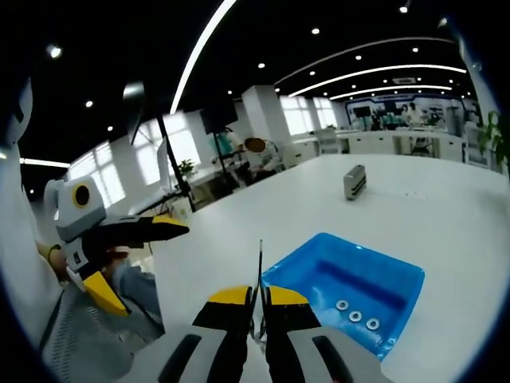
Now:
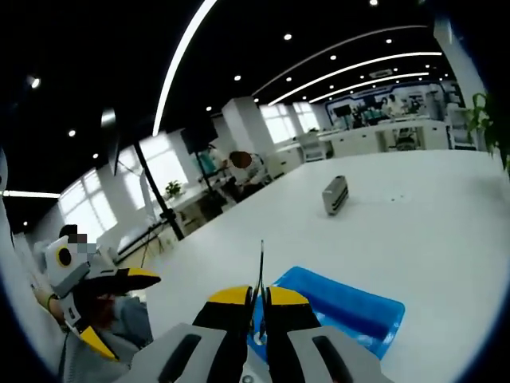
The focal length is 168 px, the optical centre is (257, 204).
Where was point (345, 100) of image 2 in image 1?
[365, 102]
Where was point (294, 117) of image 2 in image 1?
[313, 112]
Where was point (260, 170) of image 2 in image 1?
[274, 157]
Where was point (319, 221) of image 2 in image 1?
[337, 204]
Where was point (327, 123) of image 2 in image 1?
[345, 122]
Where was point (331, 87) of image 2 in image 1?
[354, 87]
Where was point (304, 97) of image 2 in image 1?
[325, 93]
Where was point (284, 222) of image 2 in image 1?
[302, 202]
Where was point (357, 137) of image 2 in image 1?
[374, 139]
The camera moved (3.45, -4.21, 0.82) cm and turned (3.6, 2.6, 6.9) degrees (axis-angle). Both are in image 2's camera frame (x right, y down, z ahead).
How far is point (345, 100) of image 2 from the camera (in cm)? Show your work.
In image 1: (365, 102)
Lens distortion: too large to triangulate
Depth by eye ≈ 455.8 cm
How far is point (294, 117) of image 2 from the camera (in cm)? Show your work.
In image 1: (313, 112)
Lens distortion: too large to triangulate
Depth by eye ≈ 555.3 cm
